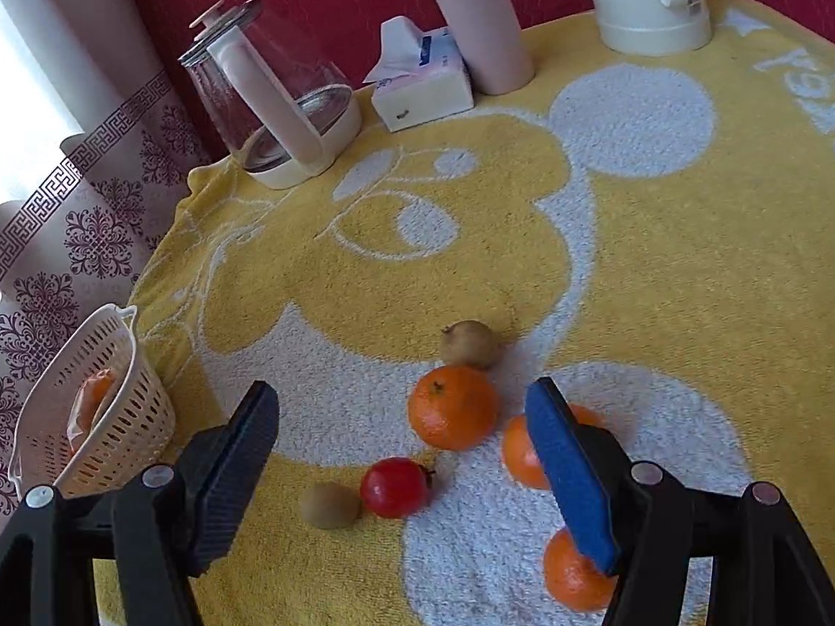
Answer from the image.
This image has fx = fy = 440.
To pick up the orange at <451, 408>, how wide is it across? Around 40 millimetres across.
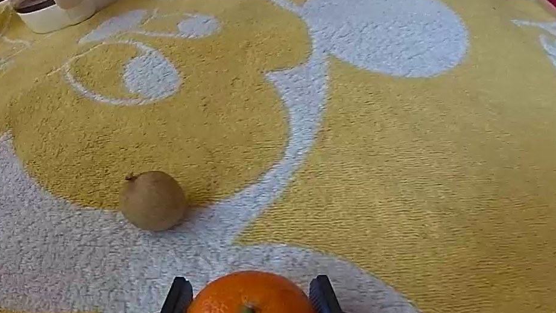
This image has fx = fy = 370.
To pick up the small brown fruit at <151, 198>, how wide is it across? Around 28 millimetres across.
